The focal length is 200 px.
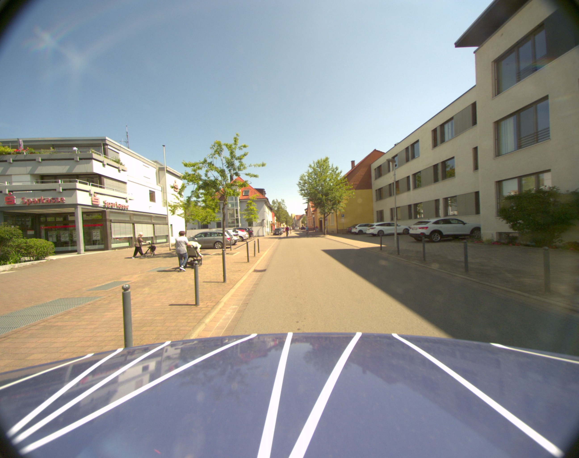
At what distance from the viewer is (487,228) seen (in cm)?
1174

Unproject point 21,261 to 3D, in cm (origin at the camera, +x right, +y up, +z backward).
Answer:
(-1417, -161, -1070)

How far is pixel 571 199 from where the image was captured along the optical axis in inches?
291

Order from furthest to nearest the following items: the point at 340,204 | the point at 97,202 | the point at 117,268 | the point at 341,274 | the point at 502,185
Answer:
the point at 340,204
the point at 97,202
the point at 502,185
the point at 117,268
the point at 341,274

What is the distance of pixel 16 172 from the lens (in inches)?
603

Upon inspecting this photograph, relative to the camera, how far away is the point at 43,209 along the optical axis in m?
13.8

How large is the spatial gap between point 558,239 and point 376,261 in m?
7.77

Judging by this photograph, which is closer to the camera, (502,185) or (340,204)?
(502,185)

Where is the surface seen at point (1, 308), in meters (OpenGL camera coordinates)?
(-6.72, -1.78, -4.72)

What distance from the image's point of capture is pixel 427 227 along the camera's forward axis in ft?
43.0

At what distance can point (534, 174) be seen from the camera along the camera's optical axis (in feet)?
30.9

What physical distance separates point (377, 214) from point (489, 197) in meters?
20.5

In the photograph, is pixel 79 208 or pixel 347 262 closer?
pixel 347 262

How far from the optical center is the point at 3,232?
9686 mm

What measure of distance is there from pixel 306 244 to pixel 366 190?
19.6 m

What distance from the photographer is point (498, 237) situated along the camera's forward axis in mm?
11290

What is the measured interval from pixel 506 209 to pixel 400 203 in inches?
665

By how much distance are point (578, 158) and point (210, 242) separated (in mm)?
19656

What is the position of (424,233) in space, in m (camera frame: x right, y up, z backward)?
(8.62, -0.13, -13.12)

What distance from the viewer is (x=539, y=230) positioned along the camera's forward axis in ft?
26.5

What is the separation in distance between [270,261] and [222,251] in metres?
6.03

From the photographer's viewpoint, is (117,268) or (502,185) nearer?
(117,268)

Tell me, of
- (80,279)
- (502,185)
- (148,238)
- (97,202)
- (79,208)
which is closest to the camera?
(80,279)
